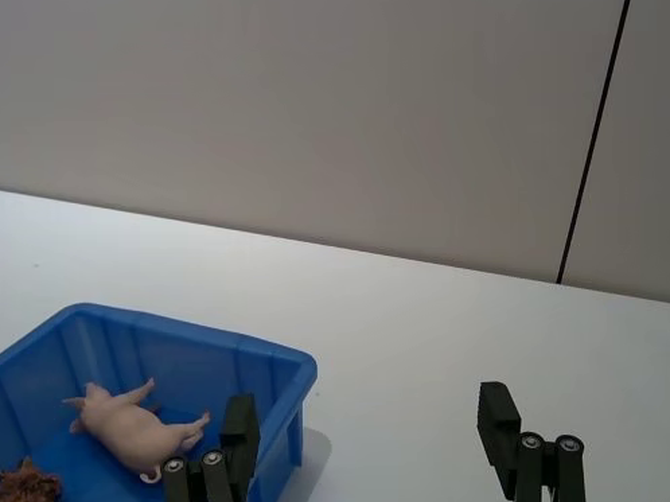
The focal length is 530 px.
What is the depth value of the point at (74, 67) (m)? ~0.575 m
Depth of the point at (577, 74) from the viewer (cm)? ~42.7 cm
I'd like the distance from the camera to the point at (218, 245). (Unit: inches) ~22.4 in
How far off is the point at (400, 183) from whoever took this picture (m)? ~0.524 m
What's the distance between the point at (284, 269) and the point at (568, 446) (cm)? ~40.5 cm
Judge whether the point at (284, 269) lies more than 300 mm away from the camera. yes
